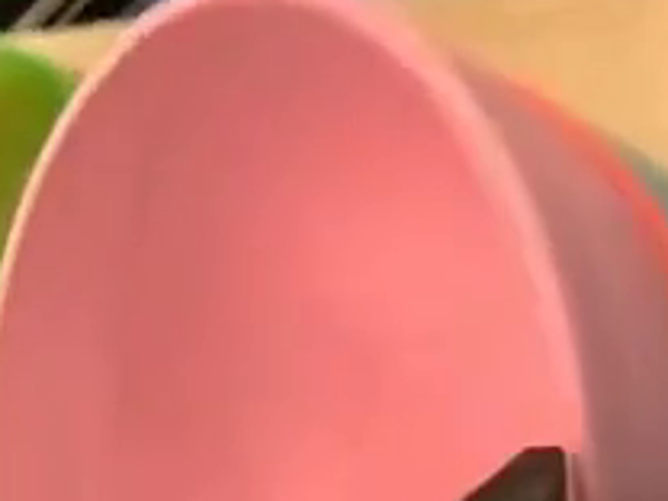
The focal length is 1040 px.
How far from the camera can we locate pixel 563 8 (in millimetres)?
300

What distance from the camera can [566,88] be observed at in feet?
0.964

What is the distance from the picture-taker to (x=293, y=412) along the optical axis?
23.0 cm

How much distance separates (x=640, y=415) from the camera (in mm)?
120

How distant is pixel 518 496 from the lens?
0.293ft

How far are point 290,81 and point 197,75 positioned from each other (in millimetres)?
15

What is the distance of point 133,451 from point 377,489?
1.95 inches

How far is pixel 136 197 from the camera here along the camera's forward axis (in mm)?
211

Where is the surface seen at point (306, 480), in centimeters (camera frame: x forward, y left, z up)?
(22.9, 0.5, -4.9)

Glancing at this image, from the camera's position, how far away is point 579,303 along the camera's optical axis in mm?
116

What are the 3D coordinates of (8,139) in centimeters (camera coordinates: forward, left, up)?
(35.7, 9.6, 3.3)

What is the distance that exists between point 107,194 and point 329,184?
0.040 m

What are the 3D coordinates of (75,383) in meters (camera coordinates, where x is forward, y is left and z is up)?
(0.225, 0.049, -0.027)

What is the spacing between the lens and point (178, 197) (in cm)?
21.2

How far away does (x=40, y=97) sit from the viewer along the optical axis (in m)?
0.345
